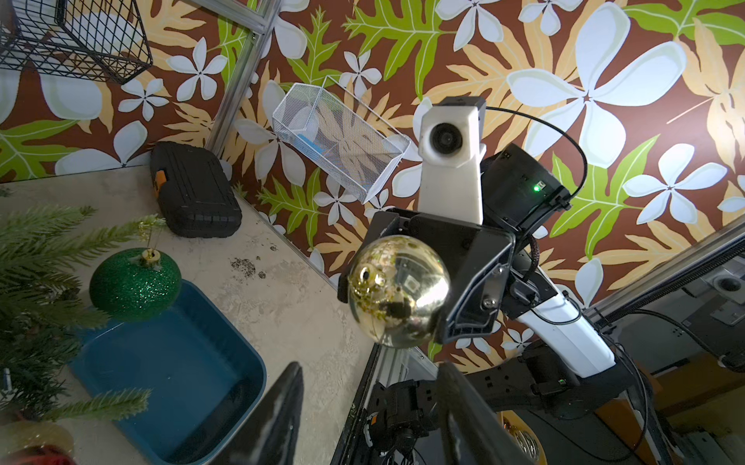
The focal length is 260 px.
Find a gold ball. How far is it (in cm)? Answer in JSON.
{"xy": [399, 291], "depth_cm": 12.1}
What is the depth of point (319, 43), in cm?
62.1
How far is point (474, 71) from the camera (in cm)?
54.2
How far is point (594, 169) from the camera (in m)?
0.533
